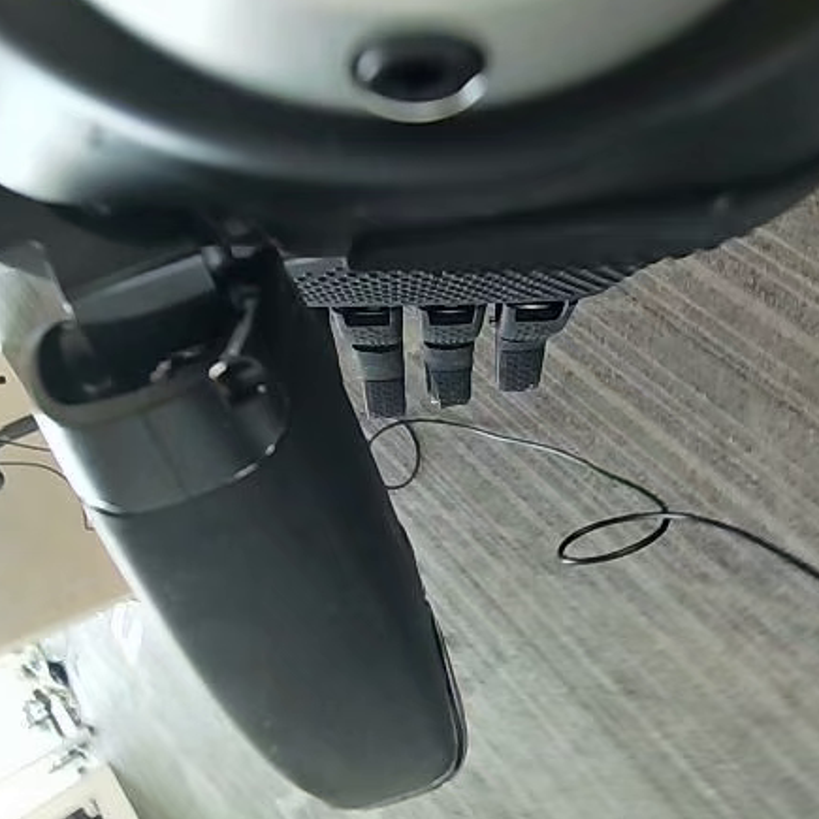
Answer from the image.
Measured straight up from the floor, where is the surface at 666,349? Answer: 0 millimeters
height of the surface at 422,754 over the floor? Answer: 545 millimeters
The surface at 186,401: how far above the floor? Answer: 578 millimeters
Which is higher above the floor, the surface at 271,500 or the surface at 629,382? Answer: the surface at 271,500
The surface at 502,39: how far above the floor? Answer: 564 millimeters
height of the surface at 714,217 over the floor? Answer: 536 millimeters
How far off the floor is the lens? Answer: 612 millimeters
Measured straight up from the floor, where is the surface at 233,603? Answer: 577 millimeters
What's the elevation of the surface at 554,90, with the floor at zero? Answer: 557 millimeters
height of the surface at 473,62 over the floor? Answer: 564 millimeters
